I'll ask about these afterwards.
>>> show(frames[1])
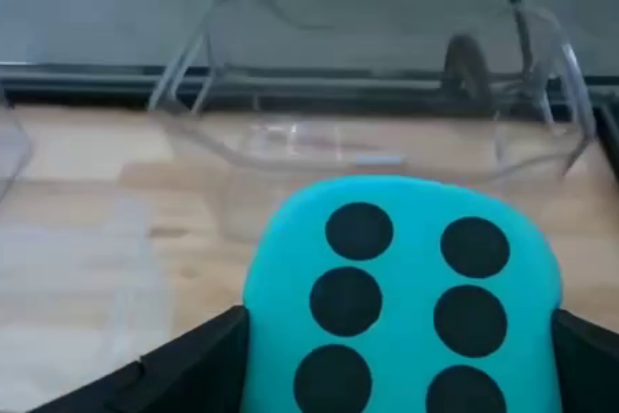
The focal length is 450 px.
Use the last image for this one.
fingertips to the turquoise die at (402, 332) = 1.0 centimetres
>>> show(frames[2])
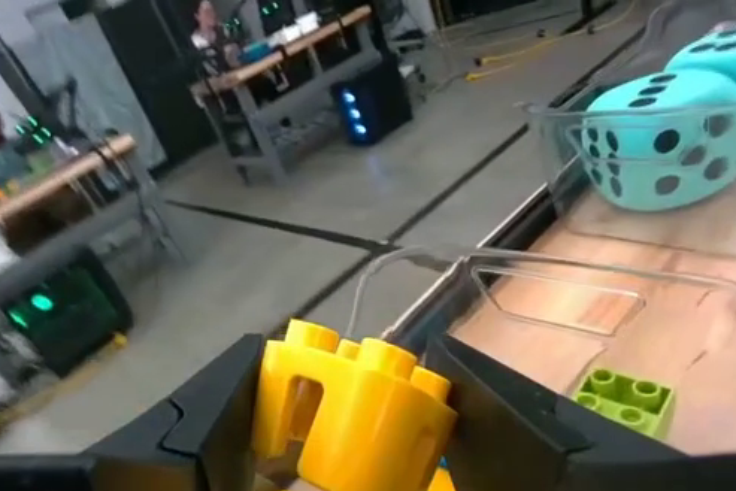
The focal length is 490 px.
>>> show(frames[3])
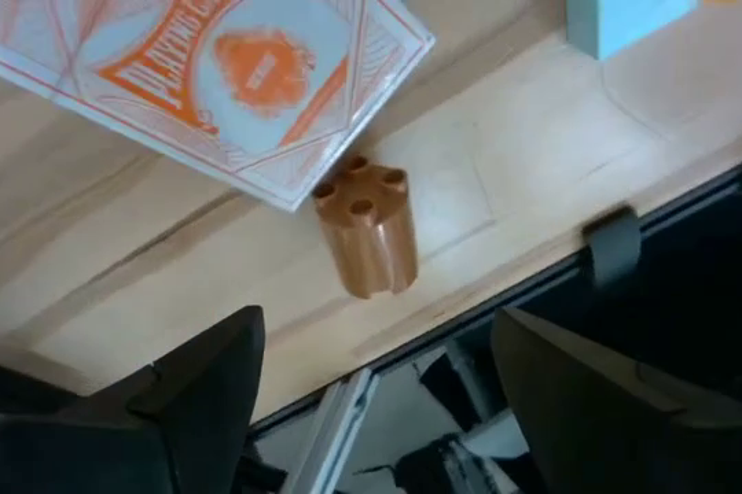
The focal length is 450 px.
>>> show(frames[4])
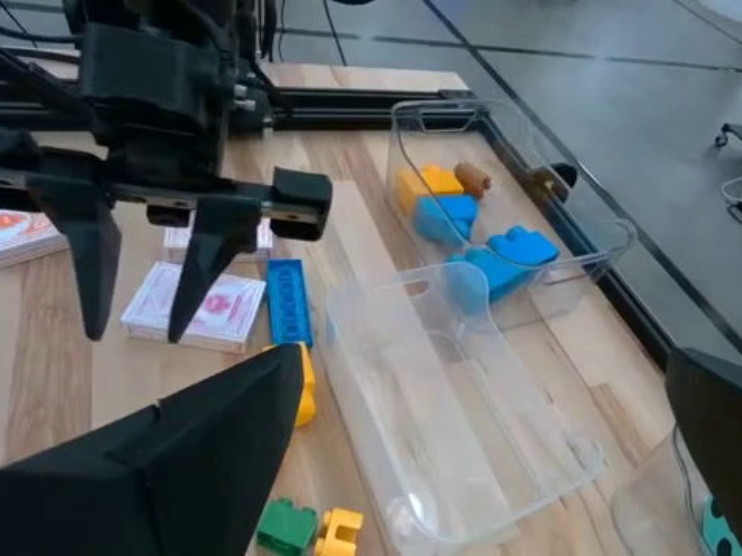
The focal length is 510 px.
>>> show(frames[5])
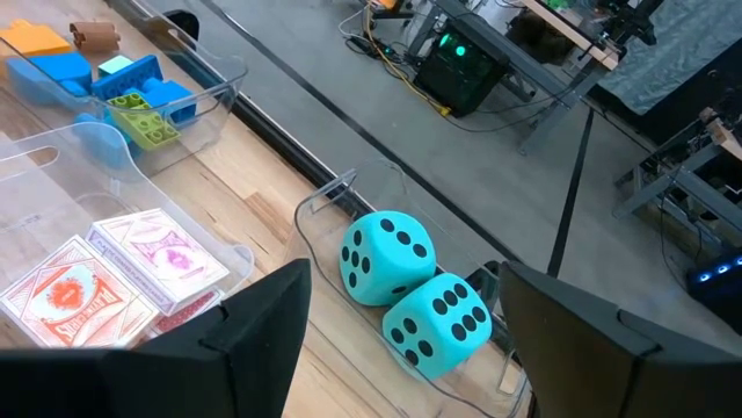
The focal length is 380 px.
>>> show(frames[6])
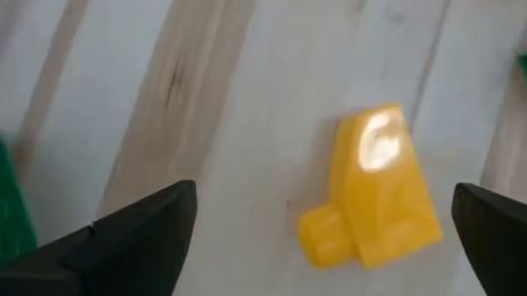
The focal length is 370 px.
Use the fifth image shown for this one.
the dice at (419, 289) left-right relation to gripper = right
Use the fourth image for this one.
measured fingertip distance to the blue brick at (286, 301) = 36.0 centimetres
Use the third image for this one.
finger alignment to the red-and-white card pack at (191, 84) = left by 4.7 centimetres; up by 5.7 centimetres
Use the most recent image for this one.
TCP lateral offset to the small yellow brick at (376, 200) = right by 2.6 centimetres
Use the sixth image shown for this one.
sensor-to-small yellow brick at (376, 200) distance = 15.8 centimetres
